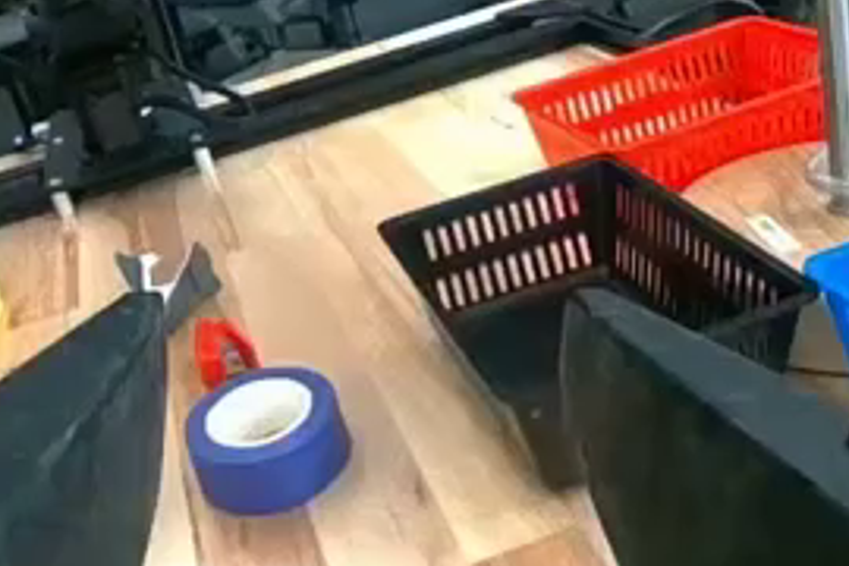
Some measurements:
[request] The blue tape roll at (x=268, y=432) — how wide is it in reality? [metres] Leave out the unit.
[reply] 0.057
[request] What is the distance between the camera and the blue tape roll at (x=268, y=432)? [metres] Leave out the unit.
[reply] 0.392
